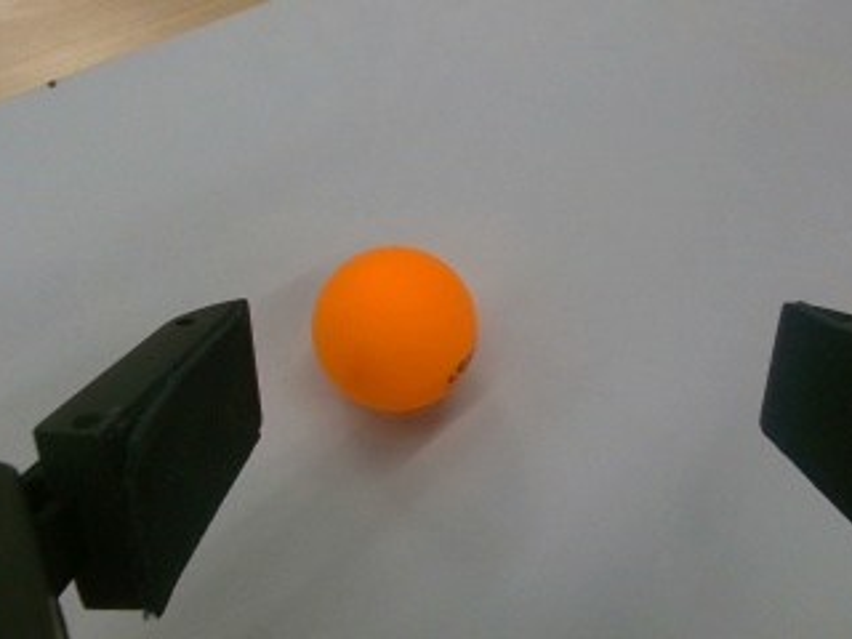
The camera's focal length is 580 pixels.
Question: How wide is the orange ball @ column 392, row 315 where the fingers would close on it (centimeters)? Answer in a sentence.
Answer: A grasp on the orange ball @ column 392, row 315 requires a jaw opening of about 3.8 cm.

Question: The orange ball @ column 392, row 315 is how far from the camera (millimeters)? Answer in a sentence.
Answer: In this image, the depth of the orange ball @ column 392, row 315 is roughly 129 mm.

